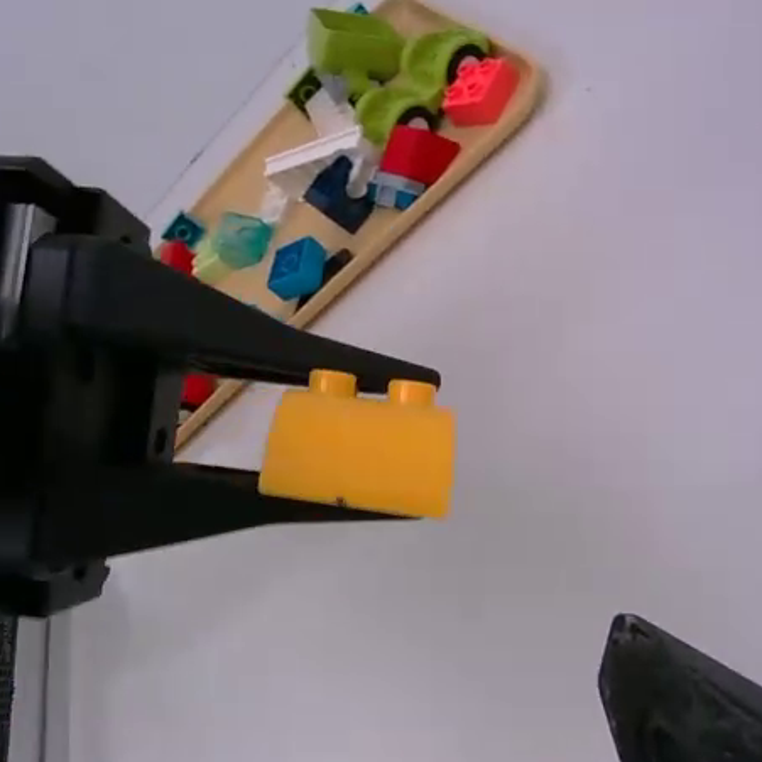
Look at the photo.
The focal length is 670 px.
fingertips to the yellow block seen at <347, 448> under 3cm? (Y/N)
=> N.
